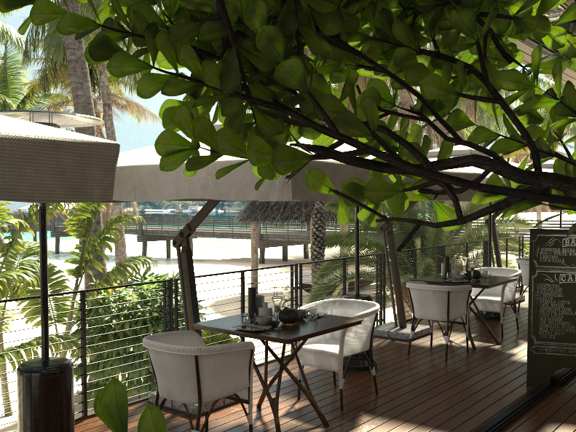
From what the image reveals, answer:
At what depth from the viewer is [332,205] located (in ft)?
46.8

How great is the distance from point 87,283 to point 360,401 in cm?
797

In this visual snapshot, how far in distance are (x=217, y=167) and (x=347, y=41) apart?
10.1 feet

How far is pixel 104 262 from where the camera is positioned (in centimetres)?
1208

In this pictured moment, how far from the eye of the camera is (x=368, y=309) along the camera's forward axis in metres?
5.24

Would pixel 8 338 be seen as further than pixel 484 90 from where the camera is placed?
Yes

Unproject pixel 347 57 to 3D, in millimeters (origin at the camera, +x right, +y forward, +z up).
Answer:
(42, 449, 110)

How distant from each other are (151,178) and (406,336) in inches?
184

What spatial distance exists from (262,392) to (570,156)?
16.0ft

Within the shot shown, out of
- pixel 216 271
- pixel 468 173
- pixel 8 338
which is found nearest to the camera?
pixel 468 173

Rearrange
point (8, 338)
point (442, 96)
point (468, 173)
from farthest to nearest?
point (8, 338)
point (468, 173)
point (442, 96)

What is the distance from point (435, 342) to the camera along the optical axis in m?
7.53

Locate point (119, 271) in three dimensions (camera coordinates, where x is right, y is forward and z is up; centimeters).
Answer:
(-270, 1042, -89)

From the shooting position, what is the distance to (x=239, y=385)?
4206 millimetres

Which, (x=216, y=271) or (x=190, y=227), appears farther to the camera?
(x=216, y=271)

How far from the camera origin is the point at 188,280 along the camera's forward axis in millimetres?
5385

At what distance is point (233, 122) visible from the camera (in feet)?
1.37

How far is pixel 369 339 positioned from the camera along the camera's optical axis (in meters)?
5.38

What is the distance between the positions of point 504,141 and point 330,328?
167 inches

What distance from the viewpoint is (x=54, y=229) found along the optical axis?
178ft

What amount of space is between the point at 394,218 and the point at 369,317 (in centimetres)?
497

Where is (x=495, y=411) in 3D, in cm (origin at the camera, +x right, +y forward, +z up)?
(163, 502, -154)

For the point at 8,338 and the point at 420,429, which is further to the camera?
the point at 8,338
